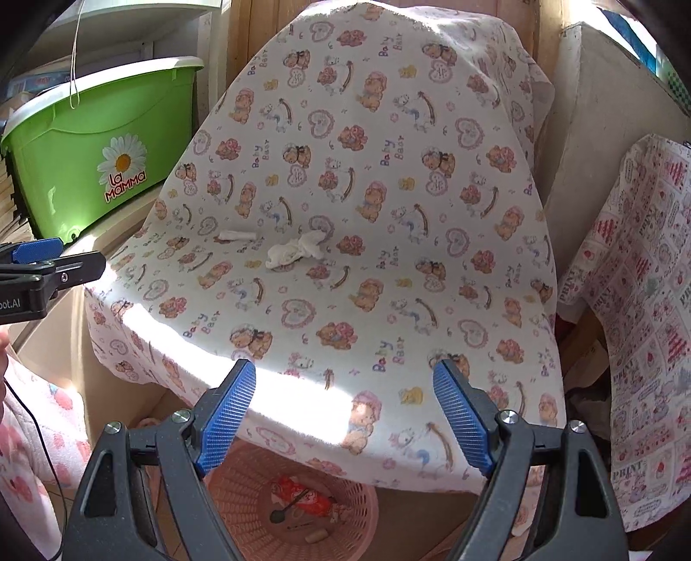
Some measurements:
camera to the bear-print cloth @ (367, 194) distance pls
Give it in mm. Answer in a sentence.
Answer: The camera is separated from the bear-print cloth @ (367, 194) by 293 millimeters.
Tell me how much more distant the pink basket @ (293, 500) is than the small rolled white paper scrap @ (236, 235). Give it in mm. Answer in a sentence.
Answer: Compared with the small rolled white paper scrap @ (236, 235), the pink basket @ (293, 500) is farther from the lens by 81 millimeters.
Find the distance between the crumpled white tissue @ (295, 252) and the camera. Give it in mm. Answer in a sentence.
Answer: From the viewpoint of this photo, the crumpled white tissue @ (295, 252) is 291 millimeters away.
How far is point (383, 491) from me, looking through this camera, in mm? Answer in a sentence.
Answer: Point (383, 491) sits 431 millimeters from the camera.
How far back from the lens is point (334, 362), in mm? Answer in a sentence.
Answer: From where the picture was taken, point (334, 362) is about 202 millimeters away.
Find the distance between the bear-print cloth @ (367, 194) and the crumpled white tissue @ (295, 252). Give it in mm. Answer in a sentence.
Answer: As the crow flies, the bear-print cloth @ (367, 194) to the crumpled white tissue @ (295, 252) is 106 millimeters.
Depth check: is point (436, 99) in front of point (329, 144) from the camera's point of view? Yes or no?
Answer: Yes
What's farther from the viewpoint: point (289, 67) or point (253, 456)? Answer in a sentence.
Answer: Between point (289, 67) and point (253, 456), the greater distance from the camera belongs to point (253, 456).
